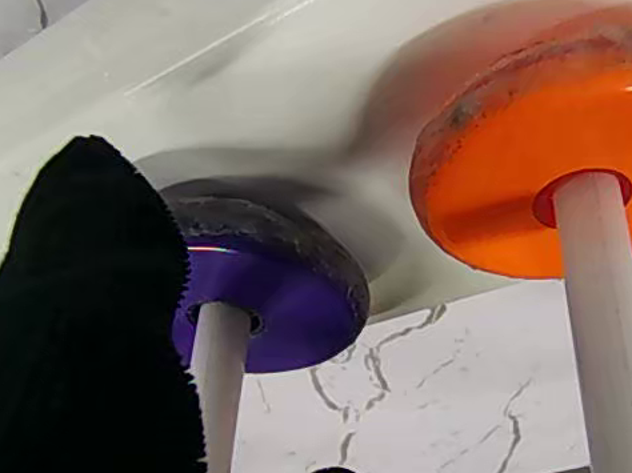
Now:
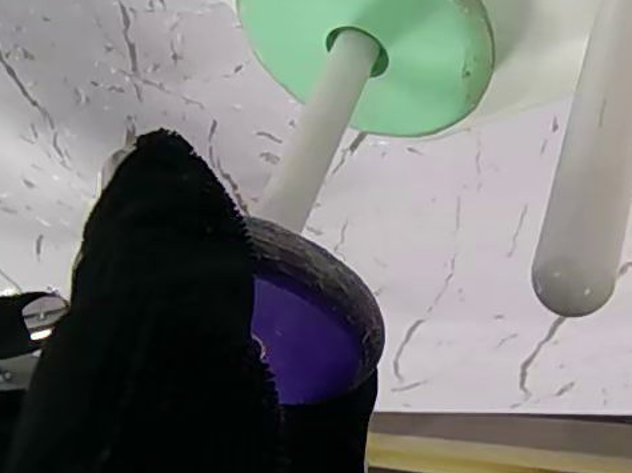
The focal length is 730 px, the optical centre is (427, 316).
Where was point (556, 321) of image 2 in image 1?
[343, 446]
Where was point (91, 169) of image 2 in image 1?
out of view
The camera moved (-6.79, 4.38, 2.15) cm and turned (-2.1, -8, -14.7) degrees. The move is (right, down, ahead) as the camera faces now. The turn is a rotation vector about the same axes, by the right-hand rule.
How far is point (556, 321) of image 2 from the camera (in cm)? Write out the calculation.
Same point in image 1: (343, 446)
Lens distortion: small
Without the rotation = (343, 446) rotated by (2.1, 8, 14.7) degrees = (418, 406)
Disparity in x = 418 - 556 = -138 px
Pixels from centre = 418 - 427 = -9 px
Depth = (focal length × move right - pixels from centre × move ahead) / disparity = (730 × (-6.79) - (-9) × 2.15) / (-138) = (-4956.7 - (-19.35)) / (-138) = -4937.35 / (-138) = 35.8 cm
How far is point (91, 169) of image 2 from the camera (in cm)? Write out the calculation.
Same point in image 1: out of view, so can't triangulate
Depth by eye ≈ 35.8 cm
